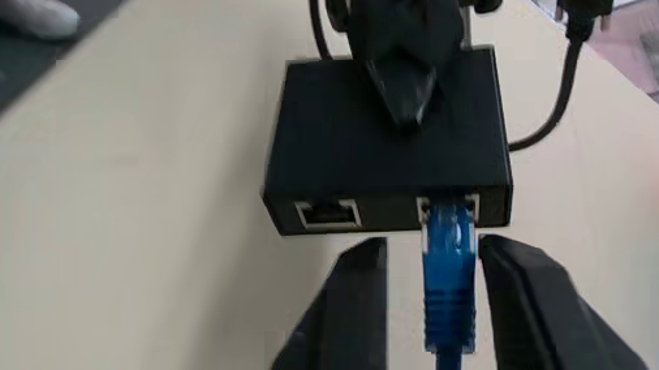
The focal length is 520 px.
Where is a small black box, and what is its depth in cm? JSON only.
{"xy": [347, 172], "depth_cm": 11.8}
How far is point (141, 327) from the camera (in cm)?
20.4
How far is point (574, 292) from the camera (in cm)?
7.4
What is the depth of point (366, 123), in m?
0.12
